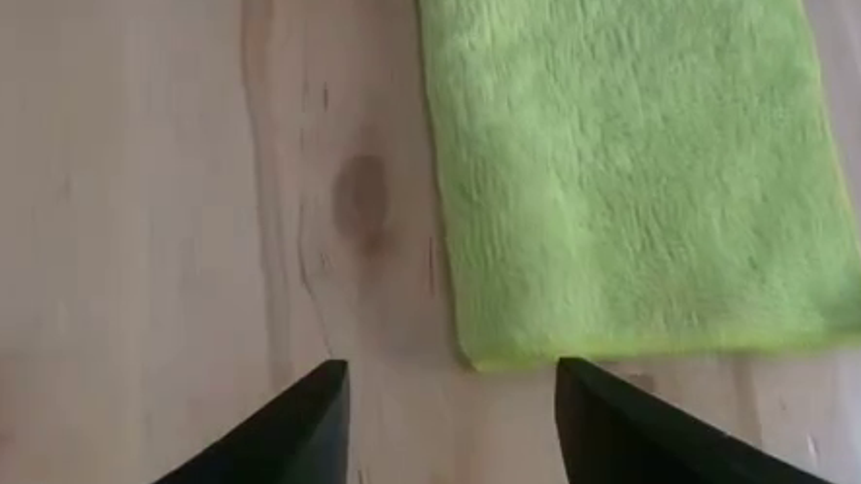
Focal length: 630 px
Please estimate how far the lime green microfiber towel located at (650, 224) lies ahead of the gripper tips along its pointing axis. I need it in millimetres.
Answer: 104 millimetres in the pointing direction.
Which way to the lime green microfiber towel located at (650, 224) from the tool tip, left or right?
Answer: It's right for the lime green microfiber towel located at (650, 224).
